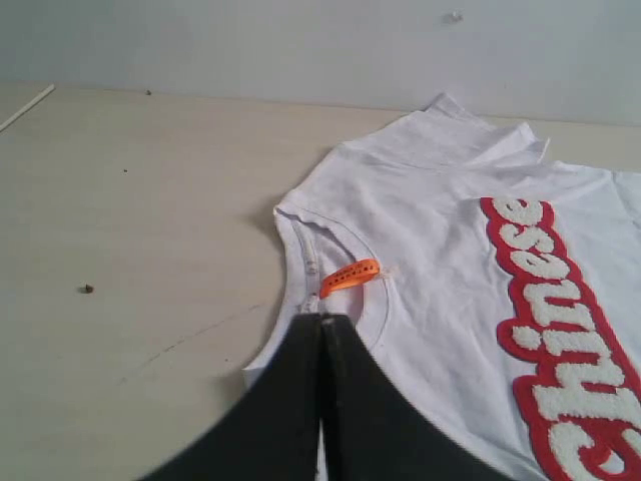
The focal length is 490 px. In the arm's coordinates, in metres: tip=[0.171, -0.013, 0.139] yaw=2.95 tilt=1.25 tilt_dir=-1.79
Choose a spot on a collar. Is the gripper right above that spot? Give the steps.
Collar: at (307, 249)
Where the gripper would land: below the picture
Gap right in the picture ≈ 0.002 m
Gap up in the picture ≈ 0.234 m
Picture right, in the arm's axes = (cos(yaw), sin(yaw)) = (cos(2.95), sin(2.95)) = (-0.982, 0.190)
Picture up, in the arm's axes = (-sin(yaw), cos(yaw)) = (-0.190, -0.982)
Move = gap right × picture right + gap up × picture up = 0.002 × (-0.982, 0.190) + 0.234 × (-0.190, -0.982) = (-0.046, -0.229) m
Goal = tip + move = (0.171, -0.013) + (-0.046, -0.229) = (0.125, -0.242) m
Length of the move = √((-0.046)² + (-0.229)²) = 0.234 m
Lined up (within 0.02 m)? 0.234 ≥ 0.02, so no
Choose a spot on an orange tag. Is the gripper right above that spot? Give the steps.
Orange tag: at (350, 276)
Where the gripper would land: below the picture
Gap right in the picture ≈ 0.033 m
Gap up in the picture ≈ 0.188 m
Picture right, in the arm's axes = (cos(yaw), sin(yaw)) = (cos(2.95), sin(2.95)) = (-0.982, 0.190)
Picture up, in the arm's axes = (-sin(yaw), cos(yaw)) = (-0.190, -0.982)
Move = gap right × picture right + gap up × picture up = 0.033 × (-0.982, 0.190) + 0.188 × (-0.190, -0.982) = (-0.068, -0.178) m
Goal = tip + move = (0.171, -0.013) + (-0.068, -0.178) = (0.103, -0.191) m
Length of the move = √((-0.068)² + (-0.178)²) = 0.191 m
Lined up (within 0.02 m)? 0.191 ≥ 0.02, so no
